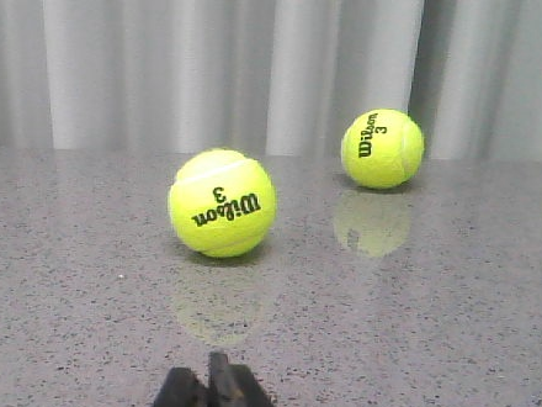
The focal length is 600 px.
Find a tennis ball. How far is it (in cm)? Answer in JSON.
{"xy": [222, 194], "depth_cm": 35.9}
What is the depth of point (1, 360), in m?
0.282
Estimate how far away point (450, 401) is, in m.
0.256
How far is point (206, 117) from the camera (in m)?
0.648
